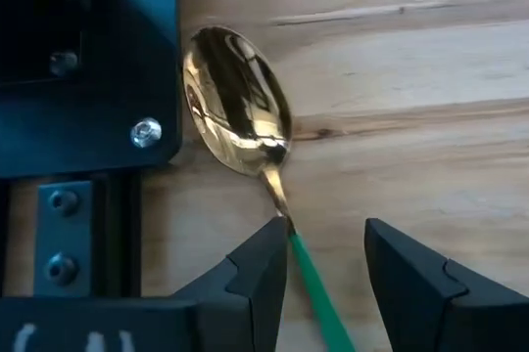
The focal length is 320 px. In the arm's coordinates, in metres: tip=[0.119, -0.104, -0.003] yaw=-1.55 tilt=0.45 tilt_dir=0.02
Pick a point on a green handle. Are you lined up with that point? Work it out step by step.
Green handle: at (314, 288)
Spot straight below the gripper: (329, 231)
Gap right in the image: about -0.006 m
Gap up in the image: about -0.021 m
Image right, in the arm's axes = (cos(yaw), sin(yaw)) = (cos(-1.55), sin(-1.55)) = (0.021, -1.000)
Image up, in the arm's axes = (-sin(yaw), cos(yaw)) = (1.000, 0.021)
Move = gap right * image right + gap up * image up = -0.006 * (0.021, -1.000) + (-0.021) * (1.000, 0.021) = (-0.021, 0.006) m
Goal = tip + move = (0.119, -0.104) + (-0.021, 0.006) = (0.098, -0.098) m
Distance to move = sqrt((-0.021)^2 + 0.006^2) = 0.022 m
Lined up (within 0.02 m)? 0.022 >= 0.02, so no
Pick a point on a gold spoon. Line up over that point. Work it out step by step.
Gold spoon: at (236, 108)
Spot straight below the gripper: (329, 231)
Gap right in the image: about -0.034 m
Gap up in the image: about 0.046 m
Image right, in the arm's axes = (cos(yaw), sin(yaw)) = (cos(-1.55), sin(-1.55)) = (0.021, -1.000)
Image up, in the arm's axes = (-sin(yaw), cos(yaw)) = (1.000, 0.021)
Move = gap right * image right + gap up * image up = -0.034 * (0.021, -1.000) + 0.046 * (1.000, 0.021) = (0.045, 0.035) m
Goal = tip + move = (0.119, -0.104) + (0.045, 0.035) = (0.164, -0.069) m
Distance to move = sqrt(0.045^2 + 0.035^2) = 0.057 m
Lined up to begin with (within 0.02 m)? 0.057 >= 0.02, so no
